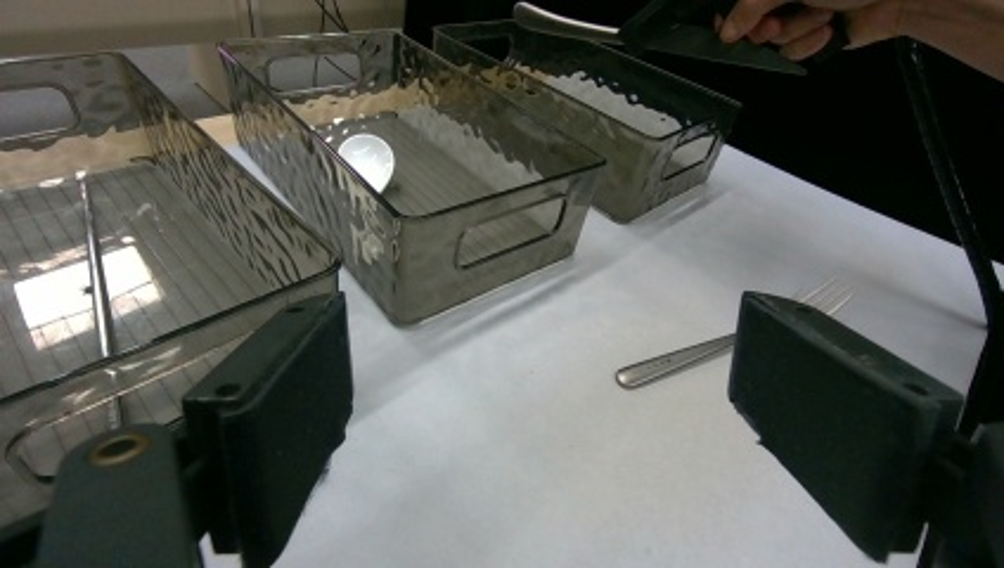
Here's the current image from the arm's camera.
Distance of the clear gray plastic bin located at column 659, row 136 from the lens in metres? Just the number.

0.522

